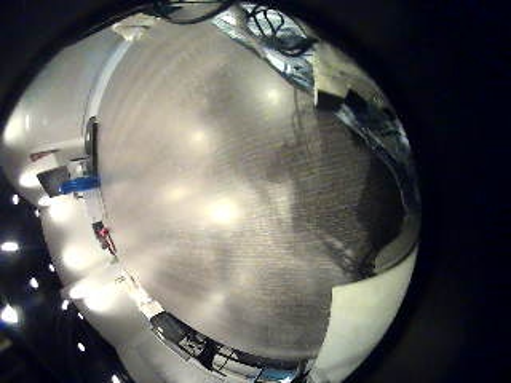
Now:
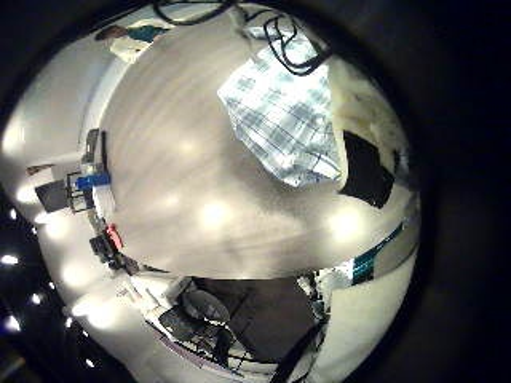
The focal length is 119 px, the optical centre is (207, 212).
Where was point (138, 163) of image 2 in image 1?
[115, 179]
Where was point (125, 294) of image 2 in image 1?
[123, 281]
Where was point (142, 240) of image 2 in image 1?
[130, 262]
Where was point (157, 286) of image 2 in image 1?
hidden
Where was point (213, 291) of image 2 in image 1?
hidden
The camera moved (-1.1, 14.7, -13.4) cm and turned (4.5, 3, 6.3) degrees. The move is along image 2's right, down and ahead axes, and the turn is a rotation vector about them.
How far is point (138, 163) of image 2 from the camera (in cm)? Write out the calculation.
In image 1: (115, 179)
Lens distortion: too large to triangulate
Depth ~ 39.8 cm
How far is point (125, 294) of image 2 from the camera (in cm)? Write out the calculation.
In image 1: (123, 281)
Lens distortion: too large to triangulate
Depth ~ 288.2 cm
